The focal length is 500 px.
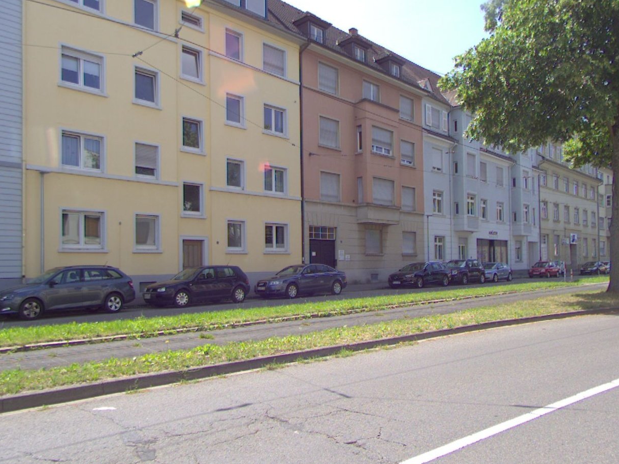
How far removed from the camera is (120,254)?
20.3 m

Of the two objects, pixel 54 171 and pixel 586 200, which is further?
pixel 586 200

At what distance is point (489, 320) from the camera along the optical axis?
10155 mm

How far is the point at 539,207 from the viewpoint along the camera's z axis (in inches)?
2195

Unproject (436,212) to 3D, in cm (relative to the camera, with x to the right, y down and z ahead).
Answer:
(980, -143, 3919)

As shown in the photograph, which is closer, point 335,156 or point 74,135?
point 74,135

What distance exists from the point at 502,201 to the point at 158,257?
121ft

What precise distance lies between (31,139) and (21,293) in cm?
684

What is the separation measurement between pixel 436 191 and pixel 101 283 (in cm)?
2983

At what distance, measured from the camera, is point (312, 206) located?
94.8 ft

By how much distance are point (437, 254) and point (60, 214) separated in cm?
2810

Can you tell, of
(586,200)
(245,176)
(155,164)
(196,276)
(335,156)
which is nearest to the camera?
(196,276)

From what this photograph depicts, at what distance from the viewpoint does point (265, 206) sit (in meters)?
26.2

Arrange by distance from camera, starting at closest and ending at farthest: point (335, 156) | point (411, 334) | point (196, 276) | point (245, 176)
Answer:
point (411, 334), point (196, 276), point (245, 176), point (335, 156)

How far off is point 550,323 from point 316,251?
19904 mm

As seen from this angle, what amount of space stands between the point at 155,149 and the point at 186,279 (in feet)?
23.0

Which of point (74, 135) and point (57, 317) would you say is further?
point (74, 135)

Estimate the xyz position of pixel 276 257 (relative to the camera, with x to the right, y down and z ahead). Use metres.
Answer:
(-1.79, 1.31, 26.66)

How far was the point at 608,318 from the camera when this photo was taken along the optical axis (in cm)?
1095

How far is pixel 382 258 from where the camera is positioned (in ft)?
111

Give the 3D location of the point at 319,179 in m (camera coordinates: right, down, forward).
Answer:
(0.55, -2.95, 29.69)

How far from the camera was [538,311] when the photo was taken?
11765 mm

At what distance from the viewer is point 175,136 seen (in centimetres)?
2257
